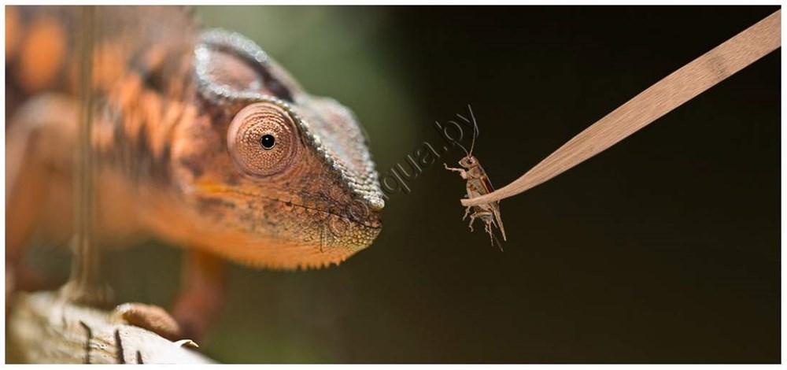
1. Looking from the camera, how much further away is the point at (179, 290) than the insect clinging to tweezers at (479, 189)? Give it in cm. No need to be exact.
3 centimetres
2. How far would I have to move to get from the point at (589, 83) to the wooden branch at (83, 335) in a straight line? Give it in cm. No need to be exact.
11 centimetres
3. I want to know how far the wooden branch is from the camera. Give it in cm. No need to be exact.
22 centimetres
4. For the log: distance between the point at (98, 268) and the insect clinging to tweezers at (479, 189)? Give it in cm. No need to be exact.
8 centimetres
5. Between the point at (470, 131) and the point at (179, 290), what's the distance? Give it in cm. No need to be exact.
7 centimetres
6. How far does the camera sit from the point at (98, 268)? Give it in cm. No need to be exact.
23 centimetres
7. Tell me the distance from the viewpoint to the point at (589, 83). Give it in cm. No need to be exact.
22 centimetres
